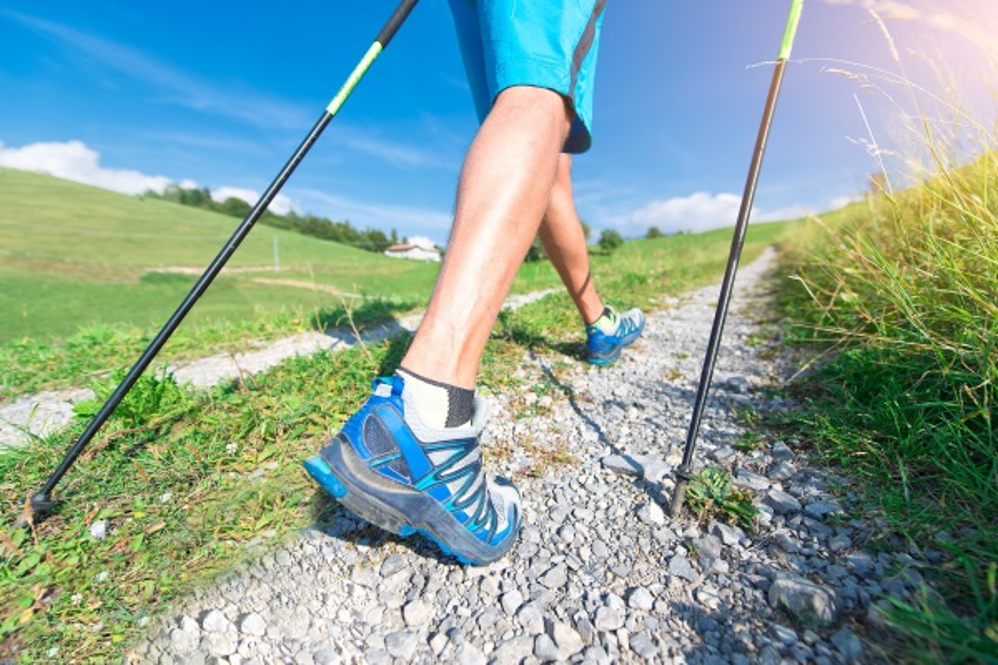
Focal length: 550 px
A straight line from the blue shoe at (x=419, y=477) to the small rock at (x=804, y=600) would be 475 mm long.
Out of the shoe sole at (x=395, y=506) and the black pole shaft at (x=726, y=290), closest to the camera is the shoe sole.
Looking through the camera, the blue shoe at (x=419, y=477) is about 709 mm away.
